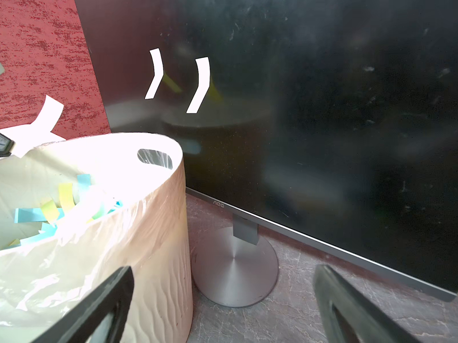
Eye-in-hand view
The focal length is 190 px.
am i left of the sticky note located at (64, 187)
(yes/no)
no
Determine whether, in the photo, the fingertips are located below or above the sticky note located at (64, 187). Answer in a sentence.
The fingertips appear below the sticky note located at (64, 187) in the photo.
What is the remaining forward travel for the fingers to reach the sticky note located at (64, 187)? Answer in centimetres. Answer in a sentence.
For the fingertips to be even with the sticky note located at (64, 187), the arm must advance 21.8 centimetres.
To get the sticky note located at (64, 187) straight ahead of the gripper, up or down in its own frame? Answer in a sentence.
To aim directly at the sticky note located at (64, 187), the end effector must shift, in its own frame, down.
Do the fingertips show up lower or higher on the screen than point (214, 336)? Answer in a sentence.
In the frame, the fingertips appear higher than point (214, 336).
